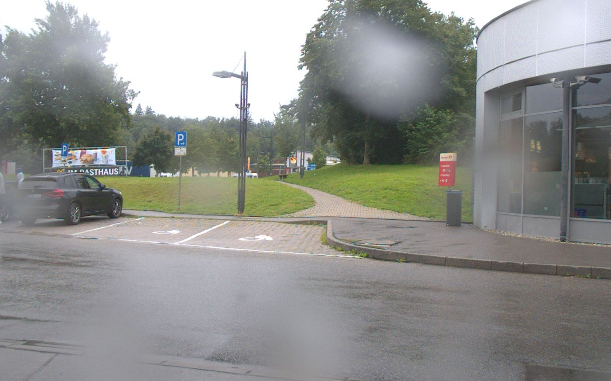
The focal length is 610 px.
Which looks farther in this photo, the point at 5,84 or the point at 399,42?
the point at 5,84

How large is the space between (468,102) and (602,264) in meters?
34.5

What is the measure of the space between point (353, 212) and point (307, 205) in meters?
3.28

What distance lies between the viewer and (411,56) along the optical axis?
40522 mm

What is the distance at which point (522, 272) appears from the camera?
33.3ft

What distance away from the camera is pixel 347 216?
2049 cm

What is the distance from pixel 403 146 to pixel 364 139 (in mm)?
3703

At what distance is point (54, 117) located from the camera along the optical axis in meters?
54.9

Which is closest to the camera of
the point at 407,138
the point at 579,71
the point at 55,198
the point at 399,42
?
the point at 579,71

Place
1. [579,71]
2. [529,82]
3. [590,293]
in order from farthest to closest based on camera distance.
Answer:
1. [529,82]
2. [579,71]
3. [590,293]

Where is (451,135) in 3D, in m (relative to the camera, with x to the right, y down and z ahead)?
(9.61, -3.47, 40.44)

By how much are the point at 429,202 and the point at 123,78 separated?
3538 cm

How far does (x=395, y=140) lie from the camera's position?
48.8 m

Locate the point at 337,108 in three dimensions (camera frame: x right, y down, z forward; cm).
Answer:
(260, -640, 4985)

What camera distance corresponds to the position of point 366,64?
45703 millimetres

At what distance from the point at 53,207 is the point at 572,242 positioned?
49.0ft

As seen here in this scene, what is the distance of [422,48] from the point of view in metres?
41.9

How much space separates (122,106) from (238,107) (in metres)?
32.6

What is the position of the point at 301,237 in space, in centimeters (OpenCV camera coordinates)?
(-11, 116, 1575)

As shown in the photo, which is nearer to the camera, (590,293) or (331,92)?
(590,293)

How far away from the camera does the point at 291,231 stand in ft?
56.2

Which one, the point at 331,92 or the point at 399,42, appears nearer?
the point at 399,42

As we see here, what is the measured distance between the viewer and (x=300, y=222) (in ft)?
63.8
